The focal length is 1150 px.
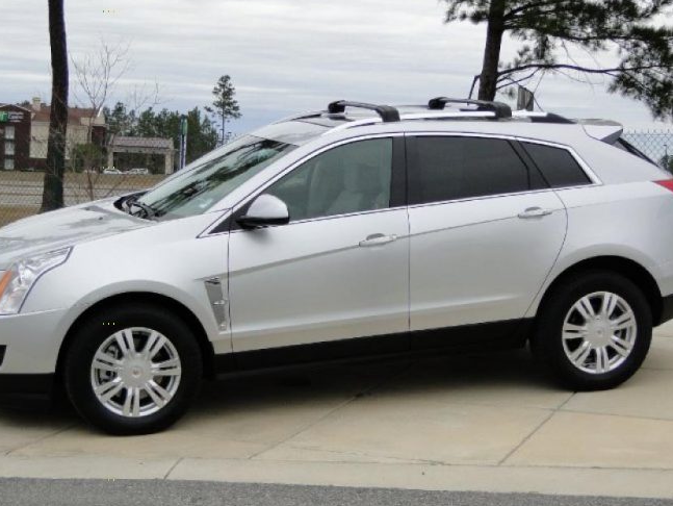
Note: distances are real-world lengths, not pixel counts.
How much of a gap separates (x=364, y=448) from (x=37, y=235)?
2365mm

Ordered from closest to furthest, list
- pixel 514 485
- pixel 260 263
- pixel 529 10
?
1. pixel 514 485
2. pixel 260 263
3. pixel 529 10

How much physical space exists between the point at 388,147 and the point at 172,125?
42.8 feet

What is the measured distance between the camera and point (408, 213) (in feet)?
23.2

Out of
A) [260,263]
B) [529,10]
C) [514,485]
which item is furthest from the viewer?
[529,10]

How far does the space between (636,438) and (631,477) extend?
81 centimetres

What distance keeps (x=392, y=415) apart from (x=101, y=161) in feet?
29.5

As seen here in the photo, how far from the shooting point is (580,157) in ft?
24.9

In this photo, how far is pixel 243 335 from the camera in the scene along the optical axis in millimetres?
6713

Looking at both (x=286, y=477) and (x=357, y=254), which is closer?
(x=286, y=477)

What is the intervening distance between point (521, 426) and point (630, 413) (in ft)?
2.48

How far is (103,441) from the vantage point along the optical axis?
6.48 metres

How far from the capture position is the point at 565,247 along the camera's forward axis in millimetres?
7309

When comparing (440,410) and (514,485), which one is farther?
(440,410)

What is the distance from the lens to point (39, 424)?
689 cm

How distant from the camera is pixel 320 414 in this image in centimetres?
710

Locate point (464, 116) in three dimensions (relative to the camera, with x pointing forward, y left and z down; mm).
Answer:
(7625, -847, -906)

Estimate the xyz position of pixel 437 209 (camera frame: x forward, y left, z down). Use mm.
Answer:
(7142, -627, -268)

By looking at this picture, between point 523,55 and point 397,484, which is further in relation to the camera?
point 523,55

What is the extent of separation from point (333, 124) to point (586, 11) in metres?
11.1

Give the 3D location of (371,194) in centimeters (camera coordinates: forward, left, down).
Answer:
(710, -22, -36)

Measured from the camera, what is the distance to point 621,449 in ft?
20.7

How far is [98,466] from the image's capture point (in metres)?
5.92
